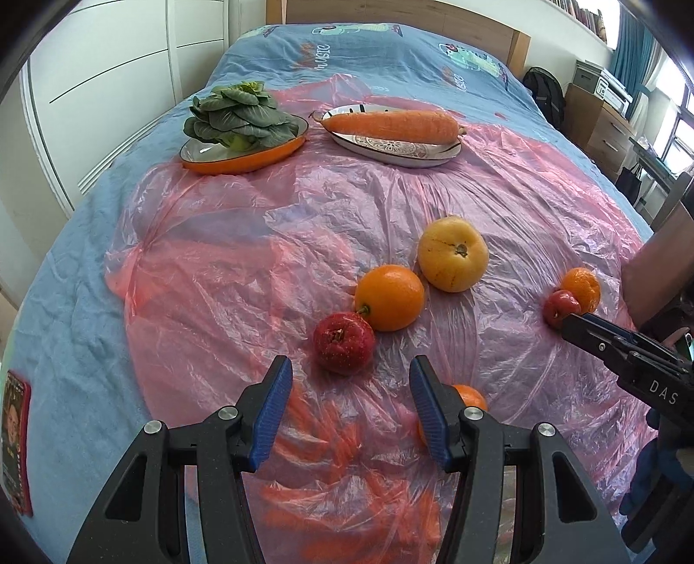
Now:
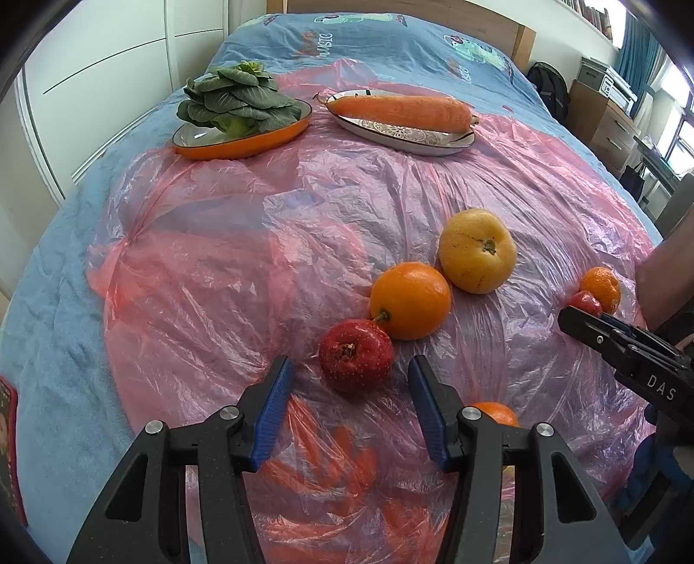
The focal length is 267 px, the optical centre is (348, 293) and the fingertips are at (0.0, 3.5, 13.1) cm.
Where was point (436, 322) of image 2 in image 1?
[411, 316]
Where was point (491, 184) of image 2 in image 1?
[473, 192]
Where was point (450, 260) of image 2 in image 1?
[426, 263]
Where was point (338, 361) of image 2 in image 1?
[328, 344]
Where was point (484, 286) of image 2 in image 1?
[457, 285]
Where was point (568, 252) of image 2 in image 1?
[548, 253]
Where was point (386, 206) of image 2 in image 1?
[372, 216]
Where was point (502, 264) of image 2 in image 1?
[473, 265]
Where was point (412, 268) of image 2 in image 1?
[389, 269]
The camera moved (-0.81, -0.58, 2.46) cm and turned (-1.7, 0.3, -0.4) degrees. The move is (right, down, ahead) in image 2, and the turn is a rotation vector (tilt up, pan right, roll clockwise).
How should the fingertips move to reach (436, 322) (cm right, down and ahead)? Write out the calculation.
Same point in image 1: (411, 316)
Lens distortion: small
With the camera's turn undone = (411, 316) rotated by (1.7, -0.3, 0.4) degrees = (409, 308)
Shift in x = 409 - 436 = -27 px
Pixels from centre = 409 - 348 = 61 px
Depth = (focal length · move right - pixels from centre · move ahead) / shift = (267 · (-0.81) - 61 · 2.46) / (-27) = (-216.27 - 150.06) / (-27) = -366.33 / (-27) = 13.6 cm
Right of the camera ≈ 4.7 cm
Down from the camera ≈ 1.6 cm
Offset = (right, down, depth) - fingertips = (4.7, 1.6, 13.6) - (0.0, 3.5, 13.1) = (4.7, -1.9, 0.5) cm
Between the fingers? maybe
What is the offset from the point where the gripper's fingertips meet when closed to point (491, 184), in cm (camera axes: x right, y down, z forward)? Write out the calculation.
Same point in image 1: (473, 192)
Lens distortion: too large to triangulate
Depth by eye ≈ 21.8 cm
Right of the camera ≈ 14.0 cm
Down from the camera ≈ -10.7 cm
Offset = (right, down, depth) - fingertips = (14.0, -10.7, 21.8) - (0.0, 3.5, 13.1) = (14.0, -14.2, 8.7) cm
Between the fingers? no
